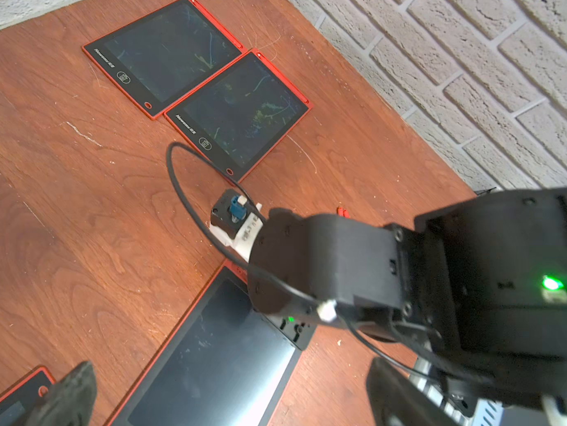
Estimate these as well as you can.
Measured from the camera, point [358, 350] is 39 centimeters away.
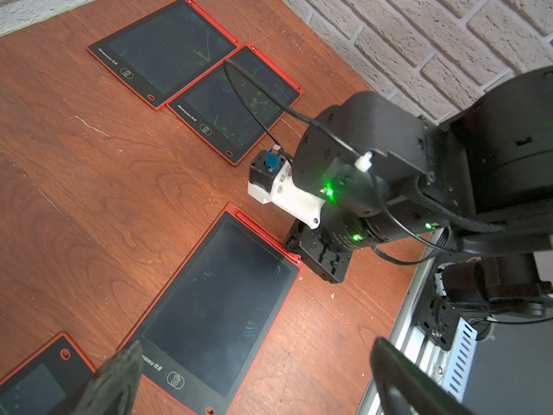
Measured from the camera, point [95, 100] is 32 centimeters away.
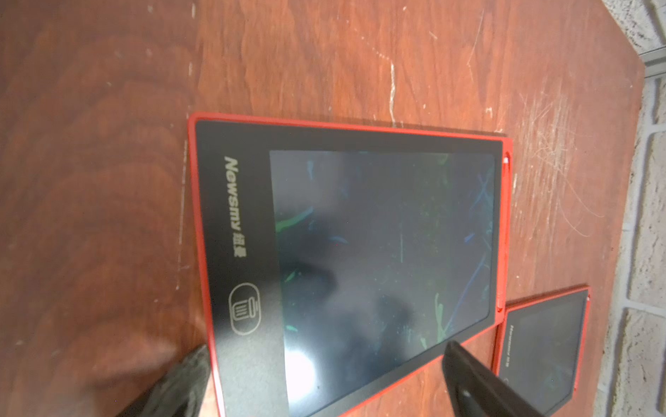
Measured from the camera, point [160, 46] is 8 centimeters away.
